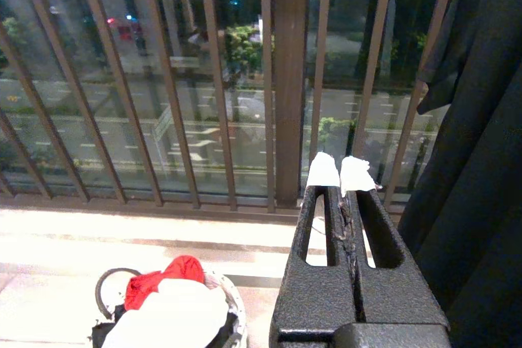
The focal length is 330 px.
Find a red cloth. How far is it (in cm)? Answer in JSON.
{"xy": [184, 269], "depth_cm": 88.5}
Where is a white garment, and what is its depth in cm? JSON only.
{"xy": [174, 324], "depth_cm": 72.1}
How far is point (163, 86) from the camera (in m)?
0.86
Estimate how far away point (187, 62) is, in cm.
81.7
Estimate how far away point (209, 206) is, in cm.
113.3
